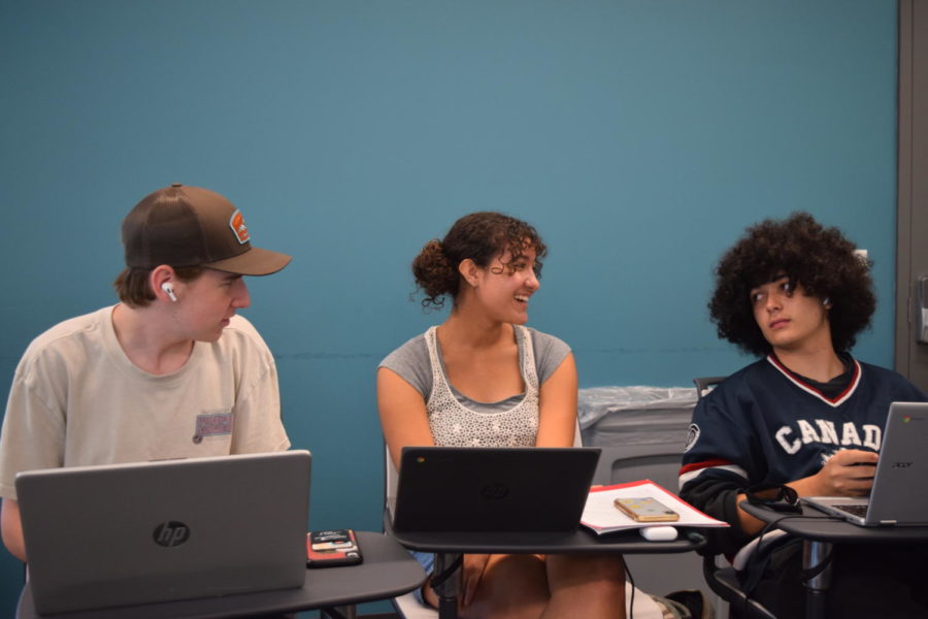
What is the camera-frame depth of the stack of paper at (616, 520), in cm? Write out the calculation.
Edges: (588, 528), (723, 521)
Actual size parallel to the image plane ~ 26.5 cm
Apparent size = sqrt((723 - 588)**2 + (528 - 521)**2) = 135 px
Focal length ~ 810 px
Distance = focal length * actual size / apparent size = 810 * 26.5 / 135 = 159.0 cm
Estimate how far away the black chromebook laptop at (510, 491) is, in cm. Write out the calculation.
Edges: (396, 491), (589, 490)
Actual size parallel to the image plane ~ 34.3 cm
Apparent size = sqrt((589 - 396)**2 + (491 - 490)**2) = 193 px
Distance = focal length * actual size / apparent size = 810 * 34.3 / 193 = 144.0 cm
